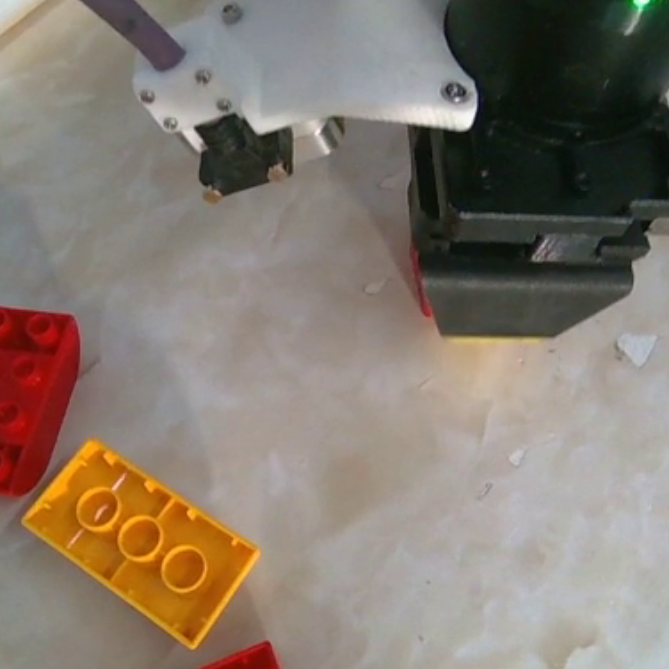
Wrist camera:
- Which half of a mirrored copy of this photo contains the yellow lego seen at column 148, row 543, right or left?
- right
- To drag a selection box from the center of the red lego seen at column 2, row 419 to the center of the yellow lego seen at column 148, row 543 in top-origin pixel coordinates, would the y displacement be positive or negative?
- positive
- If every pixel's y were replaced by height minus y, which side would the red lego seen at column 2, row 419 land on, right or left?
- left
- A gripper sweeps horizontally across the image from the left edge to the right edge. Which does it pass first, the red lego seen at column 2, row 419 or the yellow lego seen at column 148, row 543?
- the red lego
